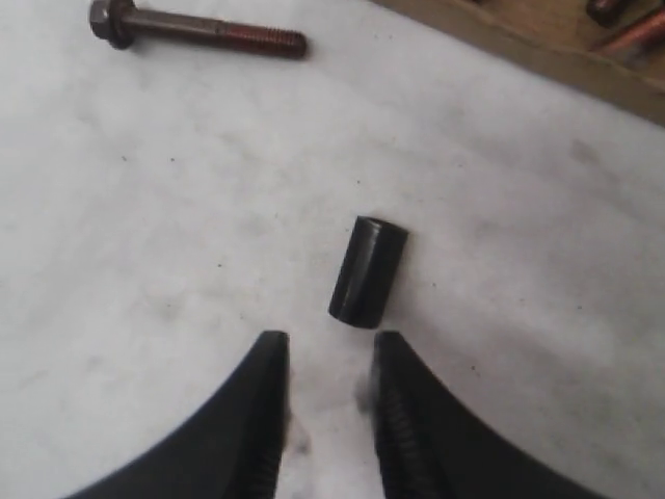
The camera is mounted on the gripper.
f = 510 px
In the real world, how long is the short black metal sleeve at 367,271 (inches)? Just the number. 1.4
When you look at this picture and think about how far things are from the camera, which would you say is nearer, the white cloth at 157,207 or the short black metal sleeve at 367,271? short black metal sleeve
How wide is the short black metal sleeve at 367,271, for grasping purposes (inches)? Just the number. 0.7
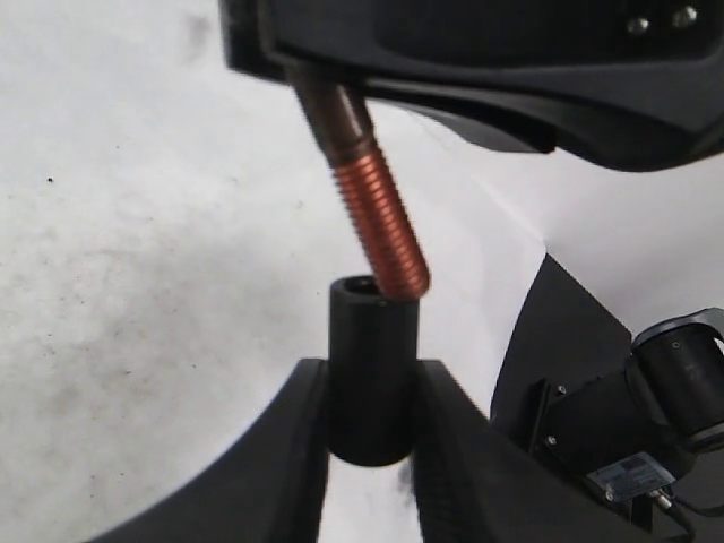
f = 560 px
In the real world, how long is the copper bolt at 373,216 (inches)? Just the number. 1.7
